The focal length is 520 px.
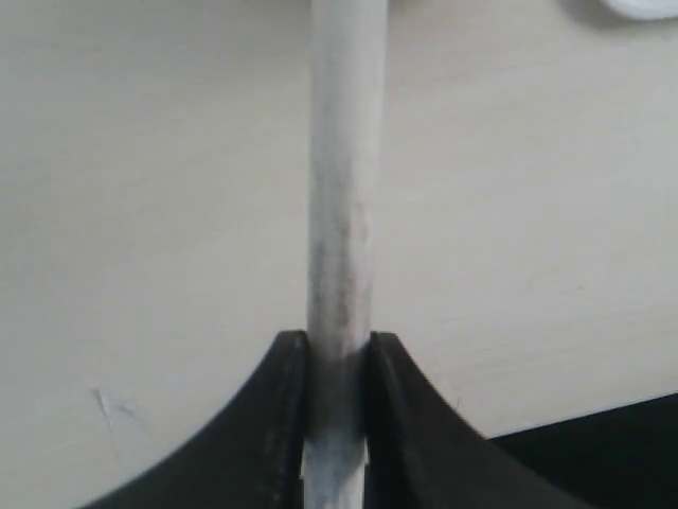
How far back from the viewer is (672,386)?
0.916ft

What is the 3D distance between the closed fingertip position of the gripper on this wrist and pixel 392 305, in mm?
165

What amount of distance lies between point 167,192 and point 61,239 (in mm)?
63

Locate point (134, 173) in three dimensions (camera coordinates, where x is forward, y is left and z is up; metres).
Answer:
(0.283, 0.109, 0.031)

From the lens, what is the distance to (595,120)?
0.275 meters

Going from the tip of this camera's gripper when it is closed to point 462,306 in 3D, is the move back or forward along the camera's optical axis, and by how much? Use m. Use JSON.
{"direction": "forward", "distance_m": 0.161}

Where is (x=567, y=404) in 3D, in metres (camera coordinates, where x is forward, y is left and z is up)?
(0.281, -0.123, -0.093)

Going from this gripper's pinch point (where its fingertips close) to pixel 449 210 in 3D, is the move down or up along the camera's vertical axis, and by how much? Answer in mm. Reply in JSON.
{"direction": "up", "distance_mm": 43}

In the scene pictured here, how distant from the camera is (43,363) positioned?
28.9cm

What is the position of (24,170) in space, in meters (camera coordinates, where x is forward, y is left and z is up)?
(0.284, 0.168, 0.033)

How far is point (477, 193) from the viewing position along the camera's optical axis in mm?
278

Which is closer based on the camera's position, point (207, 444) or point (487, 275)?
point (207, 444)

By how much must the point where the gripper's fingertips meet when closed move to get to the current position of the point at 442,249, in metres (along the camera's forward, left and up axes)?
(0.160, -0.055, 0.022)

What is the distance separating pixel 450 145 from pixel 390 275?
7.6 cm

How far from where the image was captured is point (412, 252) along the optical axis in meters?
0.280

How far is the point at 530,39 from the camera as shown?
27.4 centimetres

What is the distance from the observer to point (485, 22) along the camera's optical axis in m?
0.274

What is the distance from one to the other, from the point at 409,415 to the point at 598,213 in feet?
0.771

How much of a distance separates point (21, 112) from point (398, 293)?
0.224 meters

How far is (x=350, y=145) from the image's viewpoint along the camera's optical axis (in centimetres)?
9.1

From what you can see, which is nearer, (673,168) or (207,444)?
(207,444)

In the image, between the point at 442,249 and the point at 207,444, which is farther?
the point at 442,249

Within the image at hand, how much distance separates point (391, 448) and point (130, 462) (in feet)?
0.853

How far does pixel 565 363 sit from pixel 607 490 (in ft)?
0.240

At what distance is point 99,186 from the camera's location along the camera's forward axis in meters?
0.284
